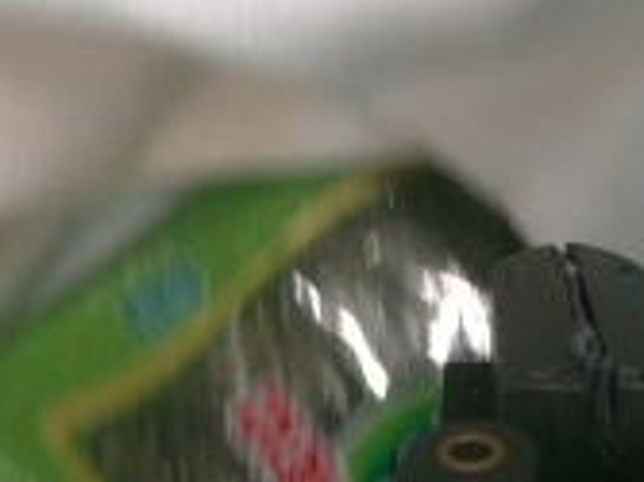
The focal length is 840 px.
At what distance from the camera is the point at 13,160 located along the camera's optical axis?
12.8 cm

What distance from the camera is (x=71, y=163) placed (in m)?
0.132

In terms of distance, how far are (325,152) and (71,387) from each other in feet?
0.176

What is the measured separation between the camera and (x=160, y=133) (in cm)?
13.7

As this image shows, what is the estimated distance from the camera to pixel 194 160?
14.2 cm

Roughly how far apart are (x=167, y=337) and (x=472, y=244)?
0.050 m

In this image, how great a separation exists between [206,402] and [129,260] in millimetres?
26

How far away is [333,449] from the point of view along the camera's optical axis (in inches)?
5.19

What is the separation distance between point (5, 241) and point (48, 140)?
1.9 cm

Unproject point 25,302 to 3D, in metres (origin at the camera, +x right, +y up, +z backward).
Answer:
(-0.045, -0.010, -0.141)

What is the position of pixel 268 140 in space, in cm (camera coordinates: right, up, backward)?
(-0.8, 1.6, -14.1)

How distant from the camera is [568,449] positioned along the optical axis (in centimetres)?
7.5

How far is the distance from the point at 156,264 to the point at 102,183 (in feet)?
0.048

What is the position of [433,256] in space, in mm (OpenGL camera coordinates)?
(18, -3, -136)

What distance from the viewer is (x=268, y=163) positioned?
0.144 m

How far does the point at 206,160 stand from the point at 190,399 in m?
0.038

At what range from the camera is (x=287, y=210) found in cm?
14.3

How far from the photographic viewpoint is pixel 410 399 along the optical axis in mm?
132
